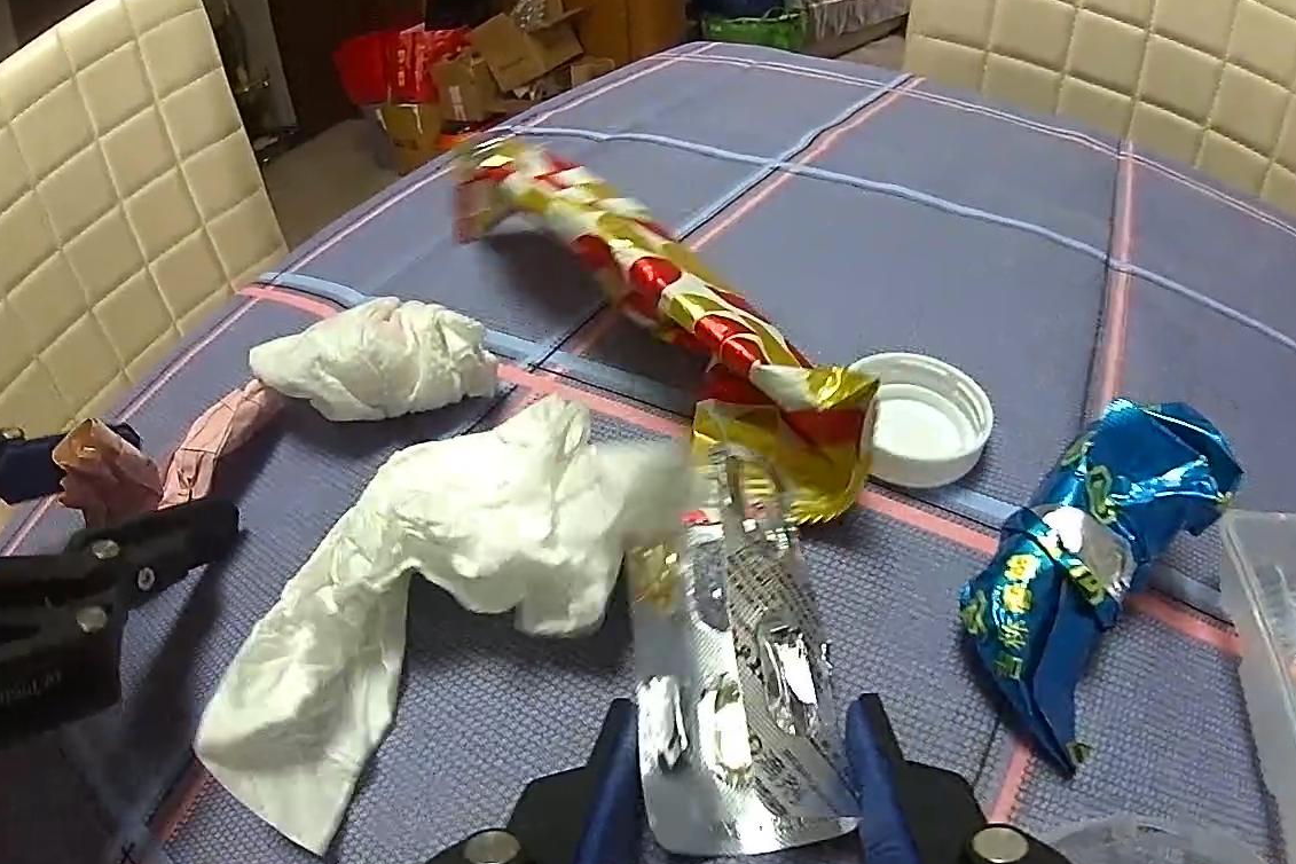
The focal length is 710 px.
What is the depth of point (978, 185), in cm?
28.1
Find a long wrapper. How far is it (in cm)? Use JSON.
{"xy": [779, 407], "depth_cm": 14.3}
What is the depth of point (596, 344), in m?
0.201
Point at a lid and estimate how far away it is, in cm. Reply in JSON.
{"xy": [932, 417], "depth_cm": 17.3}
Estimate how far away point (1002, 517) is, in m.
0.163
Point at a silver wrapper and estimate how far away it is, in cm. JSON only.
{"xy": [735, 681], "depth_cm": 11.8}
